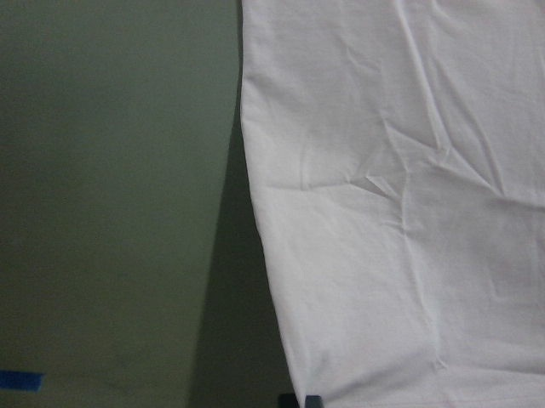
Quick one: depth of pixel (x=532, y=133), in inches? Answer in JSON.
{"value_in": 10.2}
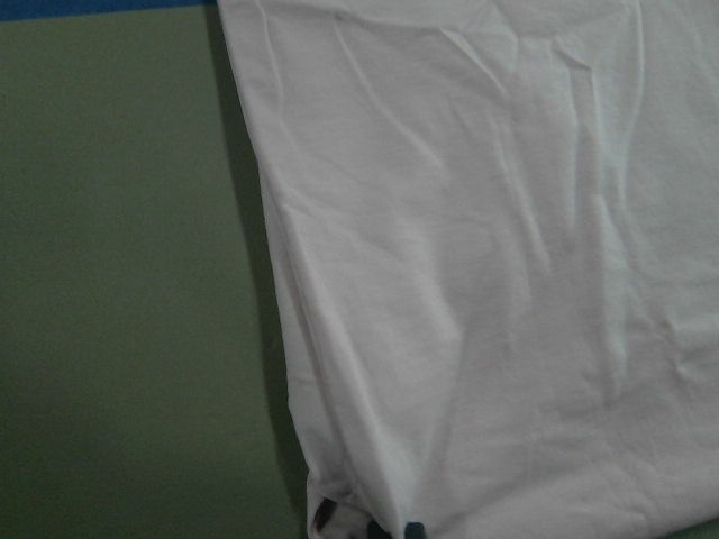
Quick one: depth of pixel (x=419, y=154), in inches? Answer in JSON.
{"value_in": 7.5}
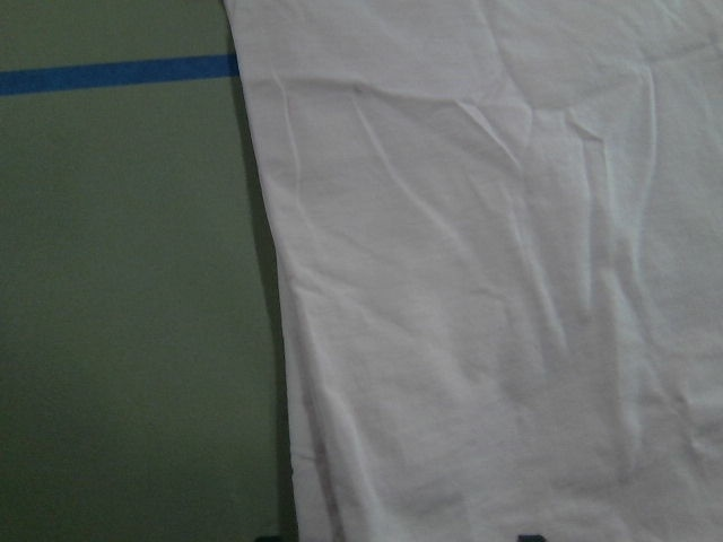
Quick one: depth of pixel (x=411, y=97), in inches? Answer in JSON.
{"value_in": 8.2}
